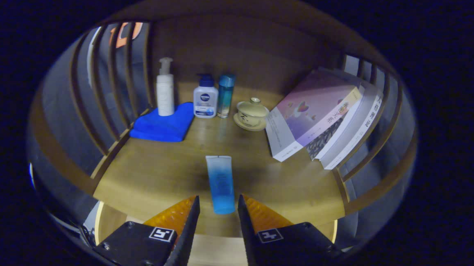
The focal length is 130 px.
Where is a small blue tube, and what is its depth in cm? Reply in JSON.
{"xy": [222, 188], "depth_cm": 17.8}
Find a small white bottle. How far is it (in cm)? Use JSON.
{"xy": [205, 92], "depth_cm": 28.4}
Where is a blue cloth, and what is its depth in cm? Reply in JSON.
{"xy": [158, 128], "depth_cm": 26.8}
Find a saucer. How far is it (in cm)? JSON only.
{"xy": [260, 126], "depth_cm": 31.5}
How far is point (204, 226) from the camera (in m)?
0.150
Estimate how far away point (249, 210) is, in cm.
10.2
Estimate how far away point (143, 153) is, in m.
0.236
